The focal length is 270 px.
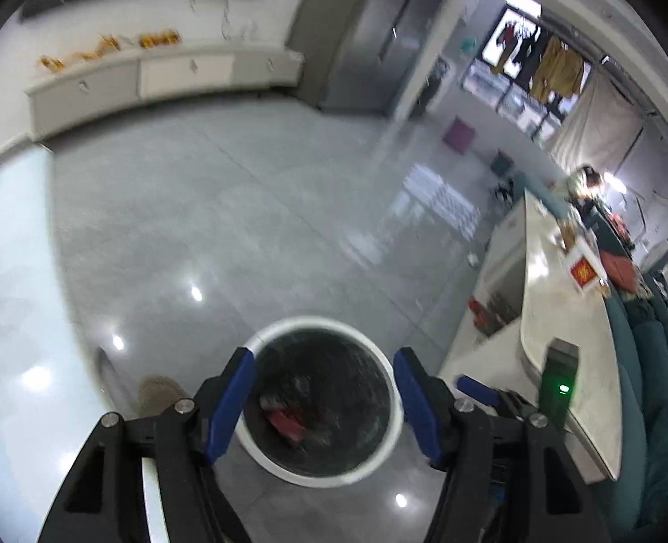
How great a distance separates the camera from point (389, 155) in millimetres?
1701

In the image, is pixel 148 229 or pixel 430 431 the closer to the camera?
pixel 430 431

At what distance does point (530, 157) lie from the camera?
2.786 m

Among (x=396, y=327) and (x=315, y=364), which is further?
(x=396, y=327)

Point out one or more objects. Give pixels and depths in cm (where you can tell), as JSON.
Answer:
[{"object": "white table", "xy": [546, 319], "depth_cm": 41.3}, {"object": "round white-rimmed trash bin", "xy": [392, 421], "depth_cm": 36.1}, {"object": "red-and-white box", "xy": [584, 272]}]

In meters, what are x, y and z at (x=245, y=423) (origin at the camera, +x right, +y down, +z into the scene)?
(-0.110, 0.190, 0.292)

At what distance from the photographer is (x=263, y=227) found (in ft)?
2.869

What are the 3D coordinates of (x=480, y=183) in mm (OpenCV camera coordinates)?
(1391, -843, 2241)

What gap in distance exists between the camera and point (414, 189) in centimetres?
148.6

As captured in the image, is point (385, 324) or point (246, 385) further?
point (385, 324)

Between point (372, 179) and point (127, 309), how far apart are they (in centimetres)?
123.1

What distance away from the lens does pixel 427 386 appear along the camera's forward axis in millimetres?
85

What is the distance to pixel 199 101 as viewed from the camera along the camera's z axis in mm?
1364

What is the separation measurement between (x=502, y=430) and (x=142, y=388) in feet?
1.950

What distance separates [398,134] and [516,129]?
2.145 metres

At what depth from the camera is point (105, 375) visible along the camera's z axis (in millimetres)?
422

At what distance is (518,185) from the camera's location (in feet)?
5.882

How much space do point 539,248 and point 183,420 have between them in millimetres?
880
